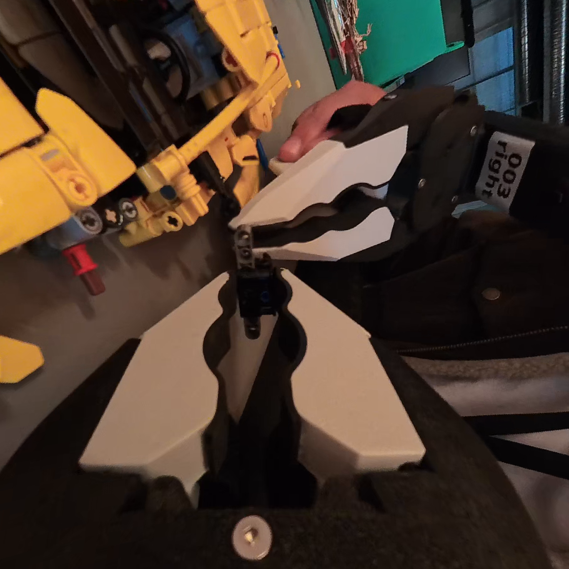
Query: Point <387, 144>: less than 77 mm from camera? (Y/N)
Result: N
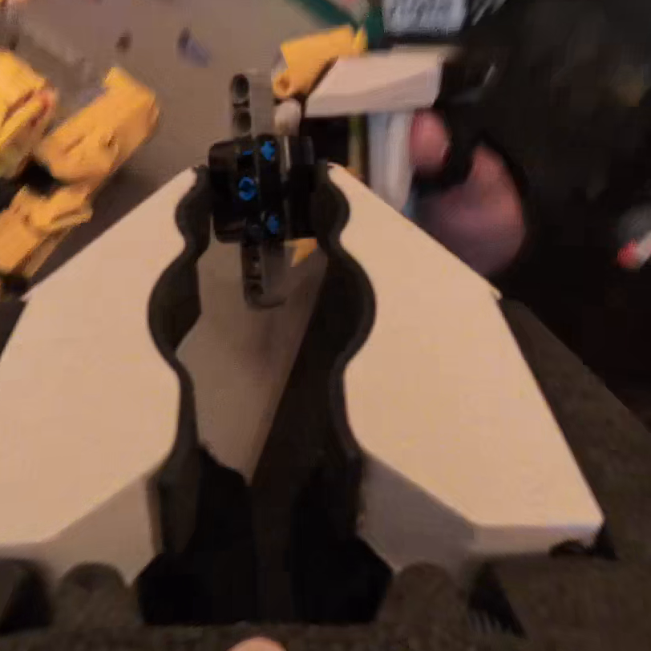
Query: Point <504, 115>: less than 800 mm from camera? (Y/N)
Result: N
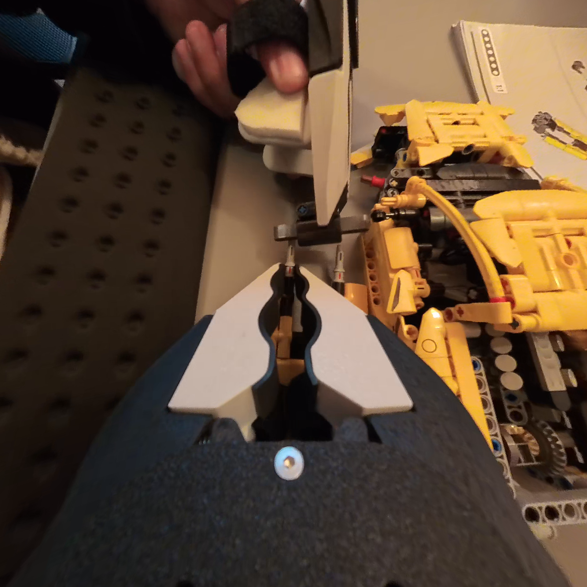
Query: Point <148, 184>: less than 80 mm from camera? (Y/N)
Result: N
